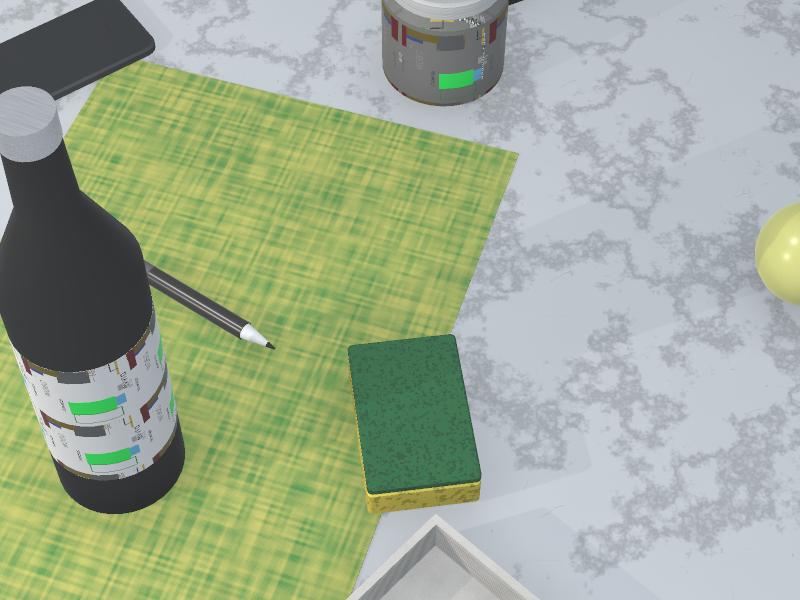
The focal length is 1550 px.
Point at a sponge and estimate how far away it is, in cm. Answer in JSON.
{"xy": [413, 424], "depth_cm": 90.5}
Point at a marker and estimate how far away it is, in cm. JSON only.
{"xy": [204, 306], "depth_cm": 97.7}
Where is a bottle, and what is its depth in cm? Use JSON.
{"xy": [82, 323], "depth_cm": 75.3}
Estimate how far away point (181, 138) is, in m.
1.076
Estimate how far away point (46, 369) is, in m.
0.784
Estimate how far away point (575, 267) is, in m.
1.011
